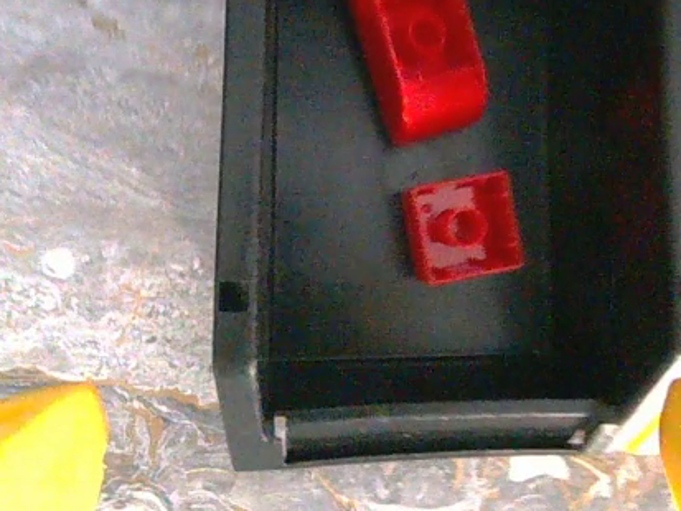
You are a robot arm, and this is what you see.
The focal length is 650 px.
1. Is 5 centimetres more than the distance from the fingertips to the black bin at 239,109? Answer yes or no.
No.
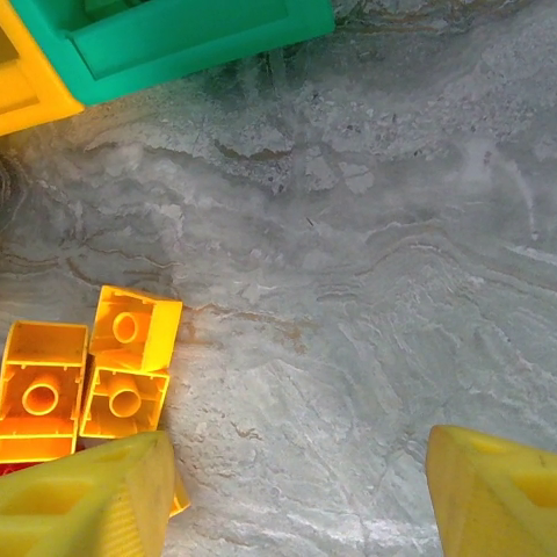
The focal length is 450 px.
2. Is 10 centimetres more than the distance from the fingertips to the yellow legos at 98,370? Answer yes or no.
No.
